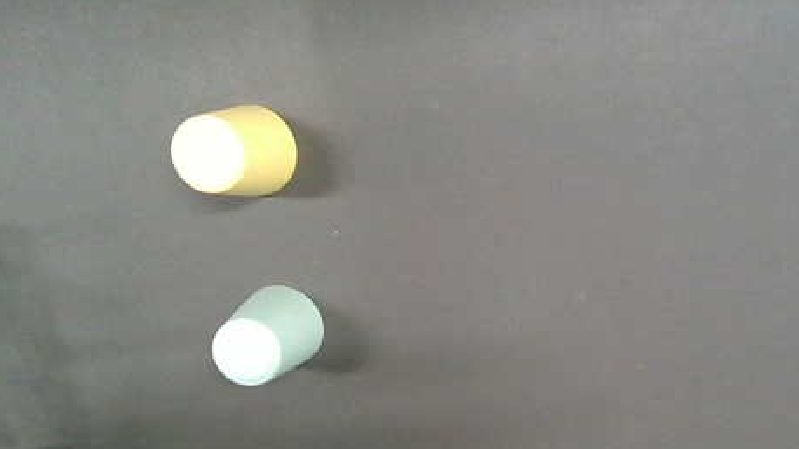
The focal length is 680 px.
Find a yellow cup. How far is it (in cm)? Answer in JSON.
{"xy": [234, 150], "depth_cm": 49.3}
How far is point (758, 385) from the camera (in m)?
0.617
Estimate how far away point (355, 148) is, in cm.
57.3
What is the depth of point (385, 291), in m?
0.606
